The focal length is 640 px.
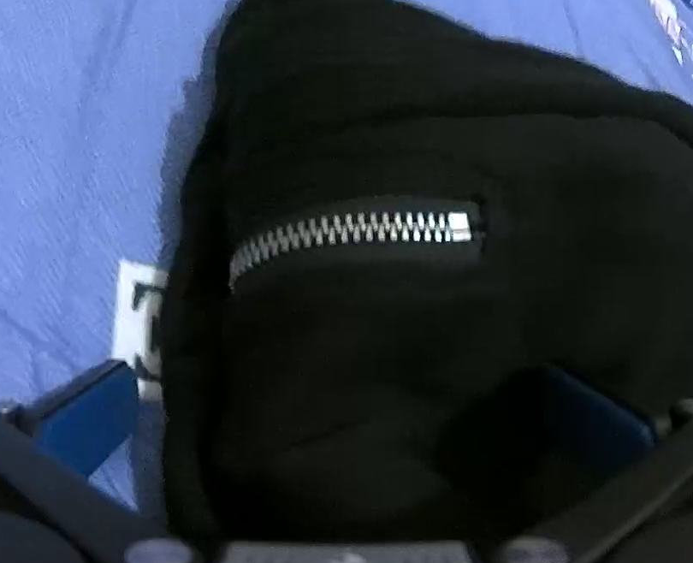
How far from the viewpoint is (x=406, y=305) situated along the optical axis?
0.440 feet

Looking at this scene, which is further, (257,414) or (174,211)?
(174,211)

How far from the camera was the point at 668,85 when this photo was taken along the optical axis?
0.405 meters

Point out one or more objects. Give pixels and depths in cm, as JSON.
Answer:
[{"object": "silver zipper", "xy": [355, 233], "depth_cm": 13.7}, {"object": "black pants", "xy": [416, 177], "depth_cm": 14.2}]

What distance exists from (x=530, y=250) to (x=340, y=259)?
46mm

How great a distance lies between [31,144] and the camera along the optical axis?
15.2cm

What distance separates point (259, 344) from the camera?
0.446ft

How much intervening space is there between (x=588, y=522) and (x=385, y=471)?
0.201 feet

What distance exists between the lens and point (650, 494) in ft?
0.238

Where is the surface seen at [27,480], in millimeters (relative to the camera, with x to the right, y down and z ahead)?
(-42, 27, 74)

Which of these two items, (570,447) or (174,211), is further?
(174,211)

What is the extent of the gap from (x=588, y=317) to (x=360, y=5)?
0.103 meters

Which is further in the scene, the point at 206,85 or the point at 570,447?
the point at 206,85

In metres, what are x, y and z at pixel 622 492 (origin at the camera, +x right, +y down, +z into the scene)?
(0.035, 0.028, 0.074)

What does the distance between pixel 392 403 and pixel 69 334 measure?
79 mm

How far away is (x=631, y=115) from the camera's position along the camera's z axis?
0.172m

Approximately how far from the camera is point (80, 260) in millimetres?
153

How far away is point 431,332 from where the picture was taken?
13.3 cm
